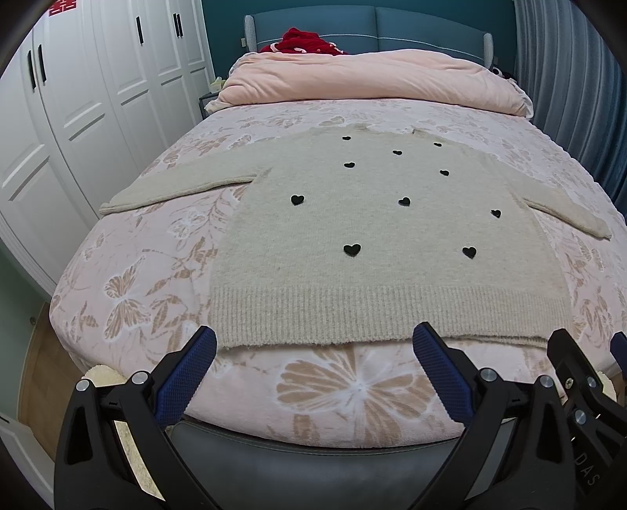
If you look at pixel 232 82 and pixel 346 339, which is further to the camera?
pixel 232 82

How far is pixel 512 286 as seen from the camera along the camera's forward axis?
22.2 cm

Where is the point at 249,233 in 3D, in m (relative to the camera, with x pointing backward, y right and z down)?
(-0.318, -0.086, -0.029)

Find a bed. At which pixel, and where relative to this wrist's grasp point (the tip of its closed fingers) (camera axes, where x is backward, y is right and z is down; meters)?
(129,297), offset (-0.132, -0.255, 0.025)

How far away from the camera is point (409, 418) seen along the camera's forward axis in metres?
0.171

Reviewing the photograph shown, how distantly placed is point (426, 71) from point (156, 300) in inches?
53.64

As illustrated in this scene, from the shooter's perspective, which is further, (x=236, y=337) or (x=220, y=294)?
(x=220, y=294)

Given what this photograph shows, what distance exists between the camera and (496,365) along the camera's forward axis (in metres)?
0.179

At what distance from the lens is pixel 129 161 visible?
0.984 meters

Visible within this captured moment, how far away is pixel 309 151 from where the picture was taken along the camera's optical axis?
0.469m

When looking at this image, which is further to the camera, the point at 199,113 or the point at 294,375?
the point at 199,113

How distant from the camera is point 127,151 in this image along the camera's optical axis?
0.955 metres

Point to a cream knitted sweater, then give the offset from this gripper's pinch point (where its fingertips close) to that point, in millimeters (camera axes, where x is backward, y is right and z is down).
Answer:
(376,243), offset (-157, 77, -49)

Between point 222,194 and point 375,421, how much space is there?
1.347ft

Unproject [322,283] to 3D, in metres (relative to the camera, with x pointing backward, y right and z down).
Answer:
(-0.255, 0.010, 0.030)

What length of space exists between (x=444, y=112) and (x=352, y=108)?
405mm

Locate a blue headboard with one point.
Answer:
[376,23]

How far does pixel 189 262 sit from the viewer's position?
11.69 inches

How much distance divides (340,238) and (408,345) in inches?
5.97

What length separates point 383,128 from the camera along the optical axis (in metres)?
0.581
